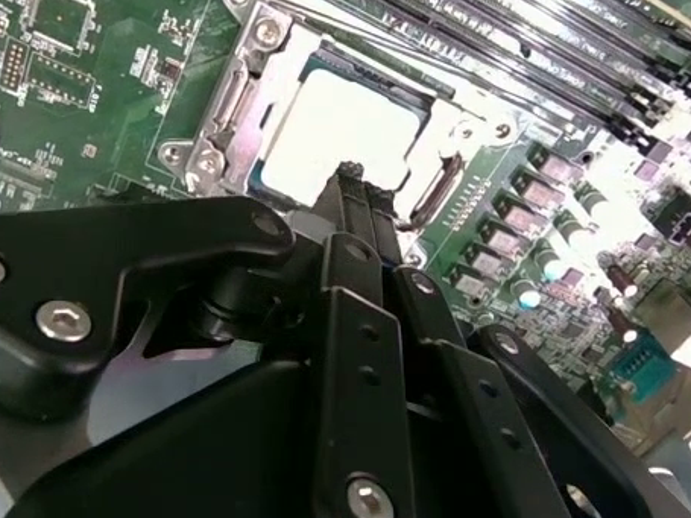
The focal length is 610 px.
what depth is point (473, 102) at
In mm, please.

Roughly 193 mm from the viewpoint.

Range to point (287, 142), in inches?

Around 7.5 in.

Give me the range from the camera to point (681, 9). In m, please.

It's 0.183 m away.

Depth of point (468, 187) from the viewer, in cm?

The camera is 21.1 cm from point (468, 187).

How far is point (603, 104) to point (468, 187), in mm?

Somewhere around 49 mm.

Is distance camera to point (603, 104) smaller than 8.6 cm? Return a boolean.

False

